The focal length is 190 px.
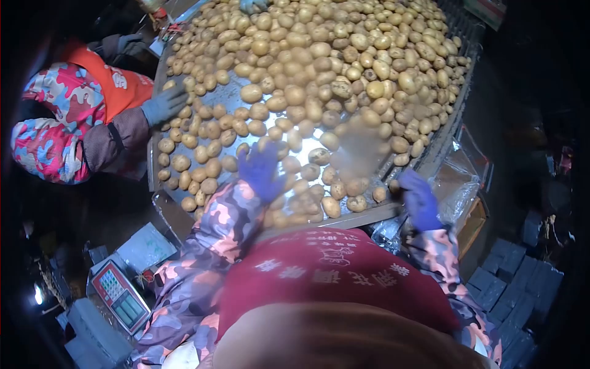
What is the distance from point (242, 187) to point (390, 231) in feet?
1.372

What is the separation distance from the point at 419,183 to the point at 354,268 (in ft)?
0.853

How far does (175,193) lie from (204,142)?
7.54 inches

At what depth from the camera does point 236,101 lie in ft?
1.601

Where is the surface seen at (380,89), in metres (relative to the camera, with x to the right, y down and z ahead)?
(0.211, -0.254, 0.407)

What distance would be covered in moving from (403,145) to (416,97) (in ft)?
0.529

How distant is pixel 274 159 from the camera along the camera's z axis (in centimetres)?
45.1

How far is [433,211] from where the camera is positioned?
1.050ft

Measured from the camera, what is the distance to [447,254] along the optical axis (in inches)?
11.14

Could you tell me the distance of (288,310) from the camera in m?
0.122

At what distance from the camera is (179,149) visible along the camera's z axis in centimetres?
50.3

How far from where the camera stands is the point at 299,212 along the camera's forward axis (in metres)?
0.485

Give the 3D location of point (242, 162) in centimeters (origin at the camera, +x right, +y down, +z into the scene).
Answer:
(-13.9, -6.4, 45.1)

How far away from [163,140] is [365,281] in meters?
0.614

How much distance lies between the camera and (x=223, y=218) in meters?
0.329

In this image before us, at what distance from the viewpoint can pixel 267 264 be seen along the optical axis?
20.8 centimetres

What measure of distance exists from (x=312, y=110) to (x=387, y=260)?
0.362 metres

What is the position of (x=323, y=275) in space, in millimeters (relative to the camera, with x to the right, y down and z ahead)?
(25, 87, 173)

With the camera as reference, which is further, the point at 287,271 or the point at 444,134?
the point at 444,134
